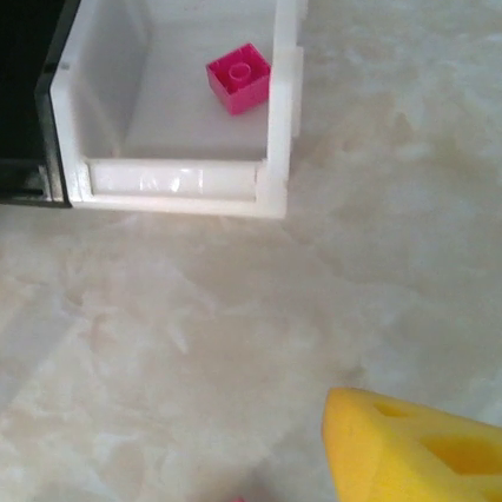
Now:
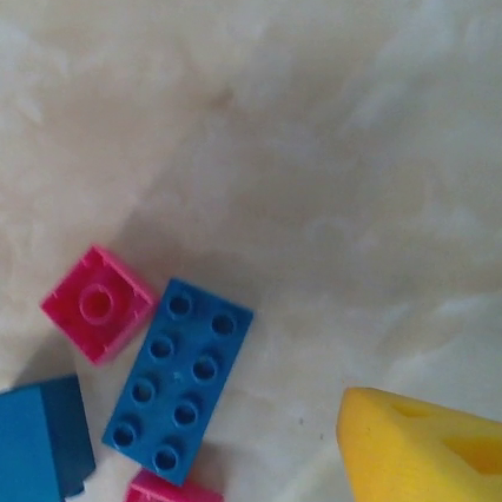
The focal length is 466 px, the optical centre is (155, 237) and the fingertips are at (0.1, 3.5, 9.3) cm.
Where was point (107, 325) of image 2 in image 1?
out of view
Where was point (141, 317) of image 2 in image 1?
out of view
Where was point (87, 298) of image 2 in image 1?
out of view
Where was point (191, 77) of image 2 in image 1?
[327, 346]
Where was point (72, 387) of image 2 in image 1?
out of view
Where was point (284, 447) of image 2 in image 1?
out of view
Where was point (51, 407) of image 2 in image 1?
out of view
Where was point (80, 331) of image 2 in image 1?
out of view
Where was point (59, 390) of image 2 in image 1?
out of view
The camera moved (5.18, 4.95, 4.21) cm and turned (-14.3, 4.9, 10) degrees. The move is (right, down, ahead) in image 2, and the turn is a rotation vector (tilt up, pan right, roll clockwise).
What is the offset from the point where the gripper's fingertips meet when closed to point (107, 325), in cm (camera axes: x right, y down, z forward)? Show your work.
Same point in image 1: out of view, so can't triangulate
Depth by eye ≈ 16.7 cm
Right of the camera = (x - centre x) * depth / focal length = (107 - 155) * 16.7 / 466 = -1.7 cm
Down from the camera = (y - centre y) * depth / focal length = (325 - 237) * 16.7 / 466 = 3.2 cm
Offset = (right, down, depth) - fingertips = (-1.7, 3.2, 16.7) - (0.1, 3.5, 9.3) = (-1.8, -0.3, 7.4) cm
Would closing now pinch that exact spot? no
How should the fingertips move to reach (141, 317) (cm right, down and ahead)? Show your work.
Same point in image 1: out of view, so can't triangulate
Depth by eye ≈ 16.2 cm
Right of the camera = (x - centre x) * depth / focal length = (141 - 155) * 16.2 / 466 = -0.5 cm
Down from the camera = (y - centre y) * depth / focal length = (317 - 237) * 16.2 / 466 = 2.8 cm
Offset = (right, down, depth) - fingertips = (-0.5, 2.8, 16.2) - (0.1, 3.5, 9.3) = (-0.6, -0.7, 6.9) cm
Would closing now pinch that exact spot? no
